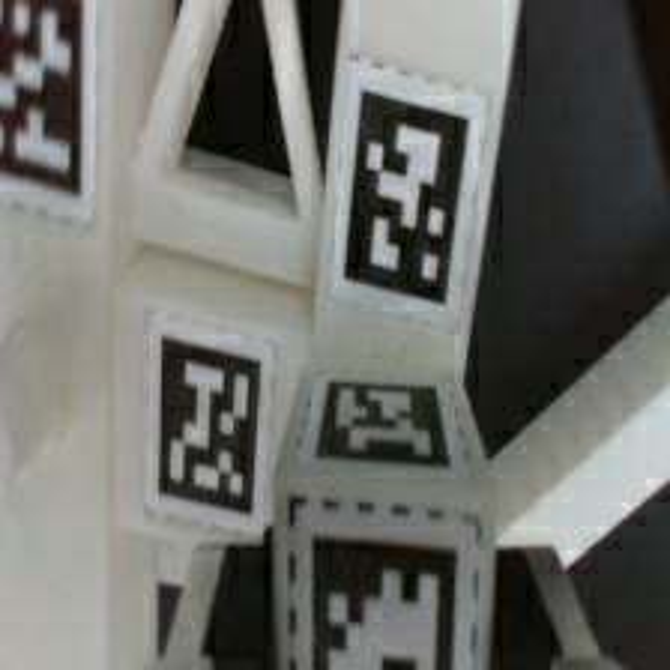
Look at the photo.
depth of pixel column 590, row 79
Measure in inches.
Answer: 7 in
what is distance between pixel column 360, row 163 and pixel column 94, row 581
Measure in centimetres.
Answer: 10 cm
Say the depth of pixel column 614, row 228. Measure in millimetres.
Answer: 185 mm
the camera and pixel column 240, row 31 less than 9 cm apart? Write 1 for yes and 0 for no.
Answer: 0
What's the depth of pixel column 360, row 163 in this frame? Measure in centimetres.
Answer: 11 cm
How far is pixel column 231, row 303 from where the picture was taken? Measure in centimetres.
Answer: 12 cm
